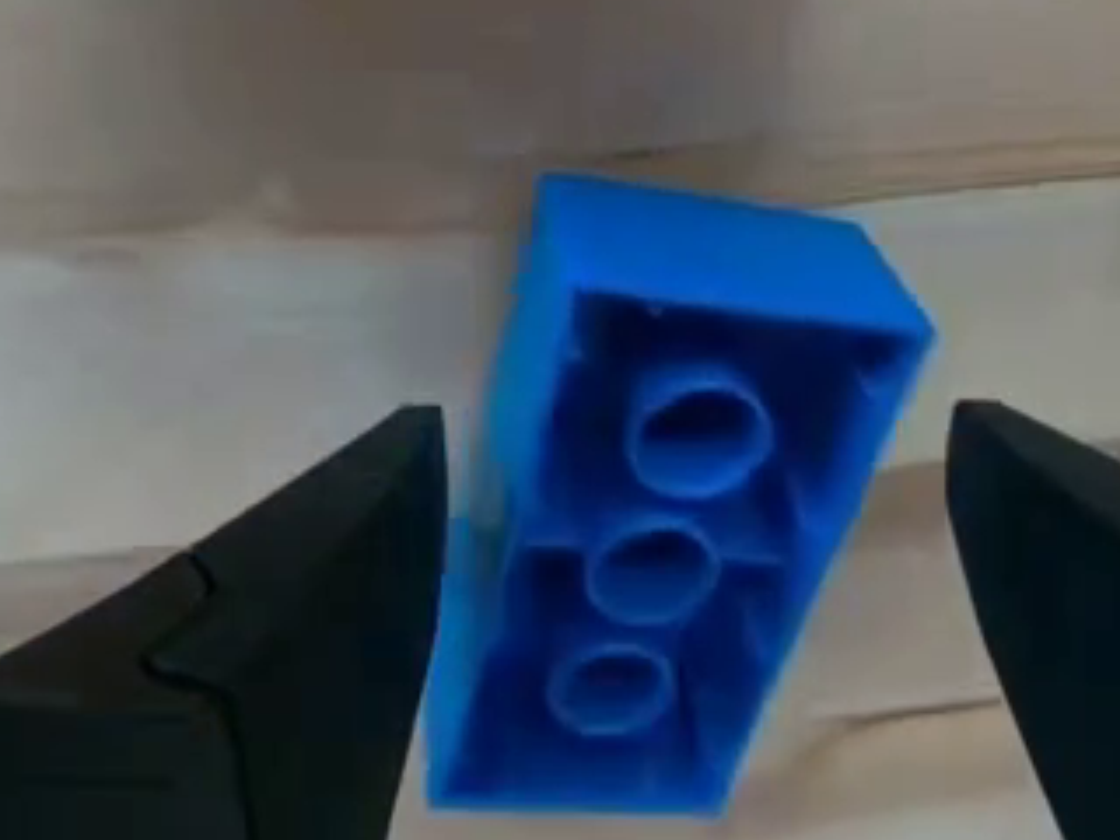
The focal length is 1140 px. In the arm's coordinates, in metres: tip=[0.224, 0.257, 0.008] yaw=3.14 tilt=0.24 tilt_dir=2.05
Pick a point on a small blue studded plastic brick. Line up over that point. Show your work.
Small blue studded plastic brick: at (670, 502)
Going straight down, the gripper lands at: (710, 448)
Error right in the picture ≈ -0.005 m
Error up in the picture ≈ 0.001 m
Picture right, in the arm's axes = (cos(yaw), sin(yaw)) = (cos(3.14), sin(3.14)) = (-1.000, 0.002)
Picture up, in the arm's axes = (-sin(yaw), cos(yaw)) = (-0.002, -1.000)
Move = error right * picture right + error up * picture up = -0.005 * (-1.000, 0.002) + 0.001 * (-0.002, -1.000) = (0.005, -0.001) m
Goal = tip + move = (0.224, 0.257) + (0.005, -0.001) = (0.229, 0.256) m
Length of the move = sqrt(0.005^2 + (-0.001)^2) = 0.005 m
Lined up before moving (within 0.02 m)? 0.005 < 0.02, so yes
